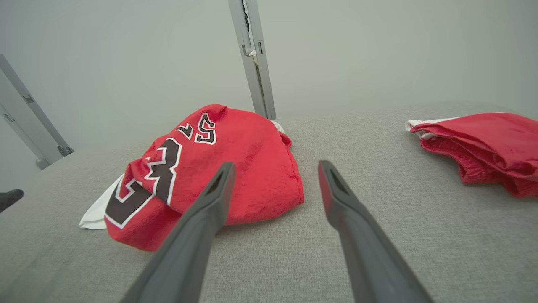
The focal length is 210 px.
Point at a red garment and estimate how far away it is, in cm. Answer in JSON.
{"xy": [223, 135], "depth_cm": 24.5}
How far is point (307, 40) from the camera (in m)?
0.623
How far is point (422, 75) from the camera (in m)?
0.632
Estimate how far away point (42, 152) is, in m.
0.993
